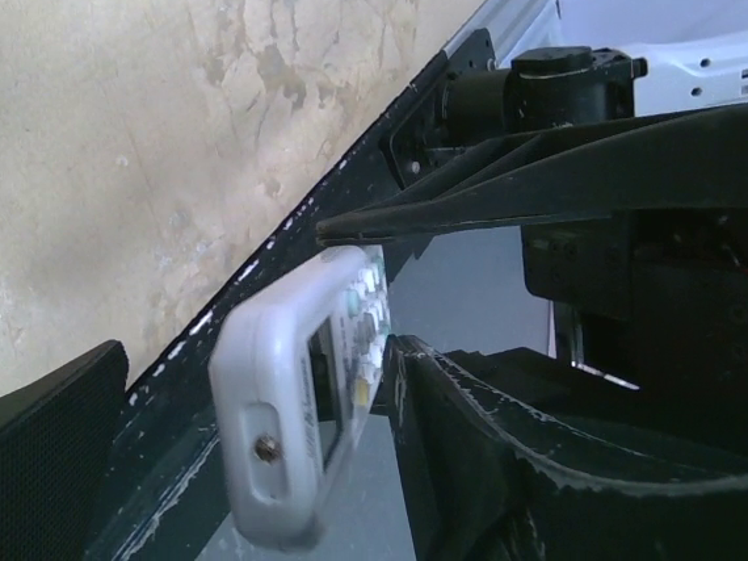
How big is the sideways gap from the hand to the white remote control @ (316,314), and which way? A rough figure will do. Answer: About 13 mm to the right.
